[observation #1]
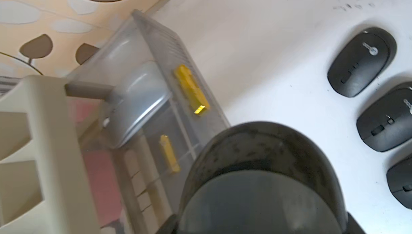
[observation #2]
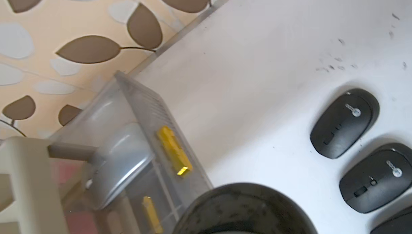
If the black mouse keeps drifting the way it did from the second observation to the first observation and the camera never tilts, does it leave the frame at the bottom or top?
top
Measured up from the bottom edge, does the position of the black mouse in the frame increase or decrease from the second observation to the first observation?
increase
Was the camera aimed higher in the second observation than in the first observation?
yes
